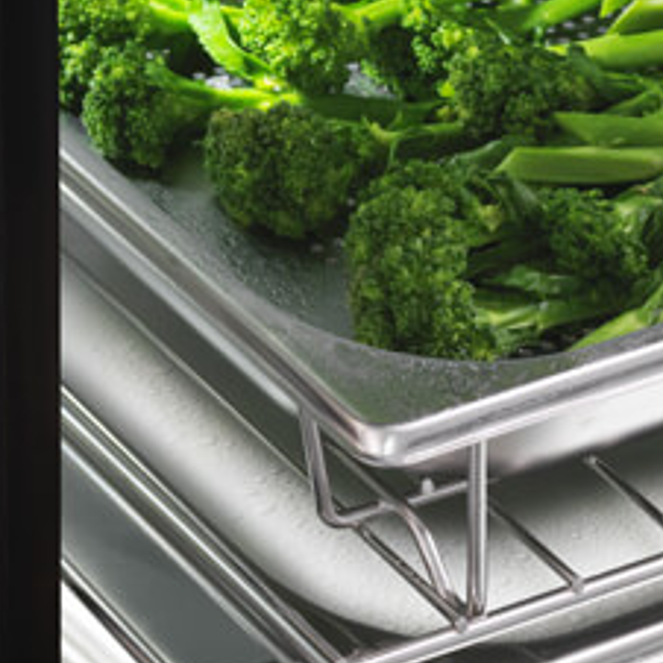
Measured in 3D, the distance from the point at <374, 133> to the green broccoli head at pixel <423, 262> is 96 mm.
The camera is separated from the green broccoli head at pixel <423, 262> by 1010 mm.
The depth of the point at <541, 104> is 1089 mm.
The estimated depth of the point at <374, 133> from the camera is 1098 mm.
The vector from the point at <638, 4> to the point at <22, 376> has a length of 292 mm.
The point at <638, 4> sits 1152 mm from the camera.
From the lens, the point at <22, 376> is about 903 mm away.
